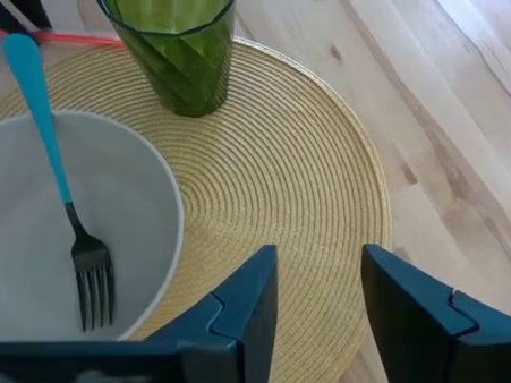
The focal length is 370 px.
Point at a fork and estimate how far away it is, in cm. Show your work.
Pixel: (88, 250)
Edges: (23, 36), (105, 324)
Span in the image = √((105 - 23)² + (324 - 36)²) = 299 px
Actual span ≈ 20.3 cm
Distance from the camera = focal length · actual span / span in the image = 370 · 20.3 / 299 = 25.1 cm
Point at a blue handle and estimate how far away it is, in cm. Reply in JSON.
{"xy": [20, 52], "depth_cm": 23.4}
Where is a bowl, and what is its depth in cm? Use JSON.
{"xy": [3, 275], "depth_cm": 27.2}
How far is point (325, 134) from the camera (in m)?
0.338
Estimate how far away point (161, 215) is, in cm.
28.9
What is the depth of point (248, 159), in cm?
32.3
